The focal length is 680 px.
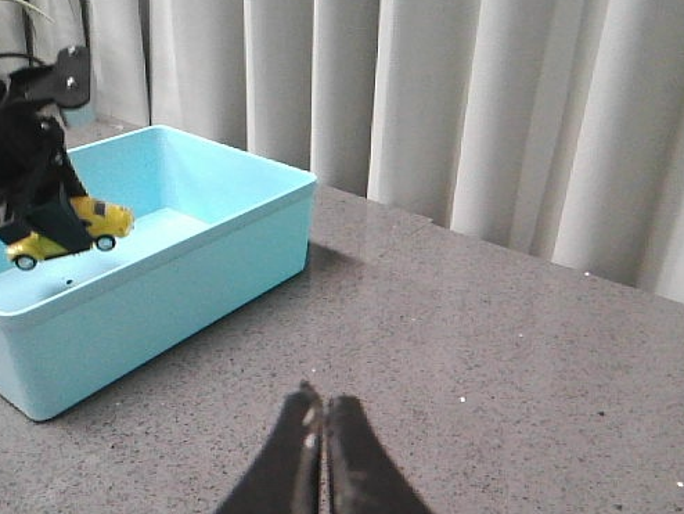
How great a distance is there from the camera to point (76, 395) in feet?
1.631

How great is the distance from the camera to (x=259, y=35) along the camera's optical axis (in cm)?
79.3

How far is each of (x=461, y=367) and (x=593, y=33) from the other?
32.2cm

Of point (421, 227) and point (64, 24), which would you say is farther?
point (64, 24)

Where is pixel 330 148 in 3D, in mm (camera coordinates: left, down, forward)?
(14, -131, 818)

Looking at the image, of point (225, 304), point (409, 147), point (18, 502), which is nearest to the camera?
point (18, 502)

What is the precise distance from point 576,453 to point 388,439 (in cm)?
12.9

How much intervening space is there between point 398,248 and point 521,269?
0.129 m

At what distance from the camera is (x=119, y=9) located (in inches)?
38.73

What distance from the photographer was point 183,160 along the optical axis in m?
0.736

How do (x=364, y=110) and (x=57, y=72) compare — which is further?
(x=364, y=110)

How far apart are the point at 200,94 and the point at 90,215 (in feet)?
1.305

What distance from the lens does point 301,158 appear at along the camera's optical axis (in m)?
0.878

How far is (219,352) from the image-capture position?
1.840 ft

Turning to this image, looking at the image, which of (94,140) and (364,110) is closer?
(364,110)

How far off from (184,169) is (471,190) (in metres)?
0.312

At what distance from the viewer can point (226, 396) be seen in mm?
515

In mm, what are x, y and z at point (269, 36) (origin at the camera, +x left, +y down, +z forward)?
(85, -257, 793)

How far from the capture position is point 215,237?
1.799 feet

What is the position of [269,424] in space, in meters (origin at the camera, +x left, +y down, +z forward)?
(0.053, 0.121, 0.491)

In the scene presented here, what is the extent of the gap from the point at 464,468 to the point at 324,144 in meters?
0.465

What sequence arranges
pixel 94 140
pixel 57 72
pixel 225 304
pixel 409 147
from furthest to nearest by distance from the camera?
pixel 94 140 → pixel 409 147 → pixel 225 304 → pixel 57 72

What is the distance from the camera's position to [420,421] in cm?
49.8
